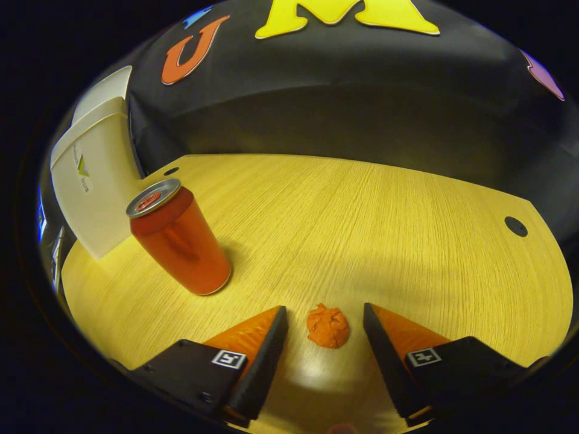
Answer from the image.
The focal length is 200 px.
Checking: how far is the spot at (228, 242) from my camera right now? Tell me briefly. 22.9 cm, roughly.
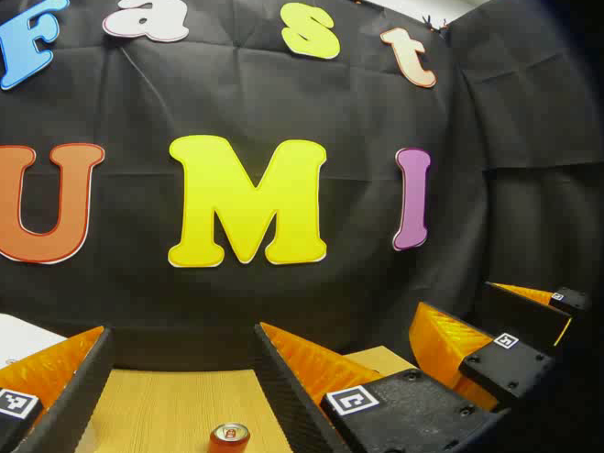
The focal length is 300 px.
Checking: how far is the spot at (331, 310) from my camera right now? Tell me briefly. 69.1 cm, roughly.
